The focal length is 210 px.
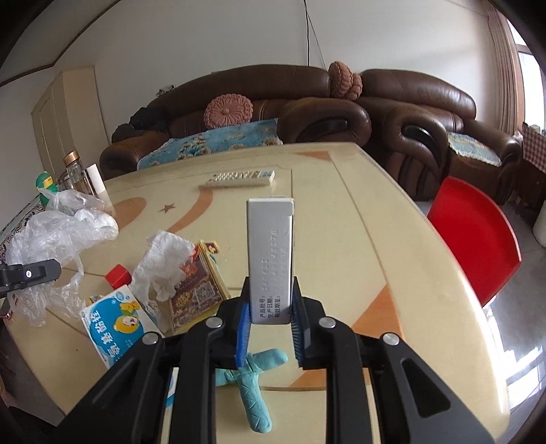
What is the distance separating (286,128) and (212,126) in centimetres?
62.3

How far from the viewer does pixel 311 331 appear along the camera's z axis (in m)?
0.077

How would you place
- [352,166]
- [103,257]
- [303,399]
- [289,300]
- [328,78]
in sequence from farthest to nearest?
1. [328,78]
2. [352,166]
3. [103,257]
4. [303,399]
5. [289,300]

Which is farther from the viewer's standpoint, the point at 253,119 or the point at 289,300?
the point at 253,119

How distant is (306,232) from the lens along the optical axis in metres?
0.273

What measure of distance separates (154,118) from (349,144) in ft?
5.193

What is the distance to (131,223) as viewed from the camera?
0.361m

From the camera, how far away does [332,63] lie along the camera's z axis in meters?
1.247

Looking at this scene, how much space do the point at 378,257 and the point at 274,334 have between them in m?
0.145

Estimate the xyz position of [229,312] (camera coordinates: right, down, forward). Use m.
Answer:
(-0.018, 0.036, 0.087)

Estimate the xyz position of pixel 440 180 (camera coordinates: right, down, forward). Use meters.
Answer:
(1.083, -0.320, 0.984)

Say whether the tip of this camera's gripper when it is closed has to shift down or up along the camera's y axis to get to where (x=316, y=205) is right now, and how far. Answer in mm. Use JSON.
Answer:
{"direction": "up", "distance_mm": 76}

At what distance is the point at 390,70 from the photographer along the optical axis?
1.150 metres

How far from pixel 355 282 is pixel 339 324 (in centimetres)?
13.4

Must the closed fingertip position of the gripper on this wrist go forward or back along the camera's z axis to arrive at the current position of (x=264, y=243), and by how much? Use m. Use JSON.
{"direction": "back", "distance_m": 0.040}

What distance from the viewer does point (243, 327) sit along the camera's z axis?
80 mm

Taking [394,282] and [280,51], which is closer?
[394,282]

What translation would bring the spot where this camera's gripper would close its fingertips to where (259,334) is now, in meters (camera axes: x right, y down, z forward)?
(-0.011, 0.053, 0.037)

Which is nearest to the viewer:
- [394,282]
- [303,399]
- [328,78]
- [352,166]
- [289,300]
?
[289,300]

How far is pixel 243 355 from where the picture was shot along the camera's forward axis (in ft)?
0.242

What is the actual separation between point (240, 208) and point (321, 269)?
18.0cm

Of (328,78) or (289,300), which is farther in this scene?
(328,78)

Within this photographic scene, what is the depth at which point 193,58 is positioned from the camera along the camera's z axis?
1361 mm

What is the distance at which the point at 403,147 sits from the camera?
910 mm

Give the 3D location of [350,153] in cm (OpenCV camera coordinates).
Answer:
(22.3, -21.3, 52.4)

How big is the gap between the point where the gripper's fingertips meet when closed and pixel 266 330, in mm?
64

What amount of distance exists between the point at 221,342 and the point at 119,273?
0.672 ft
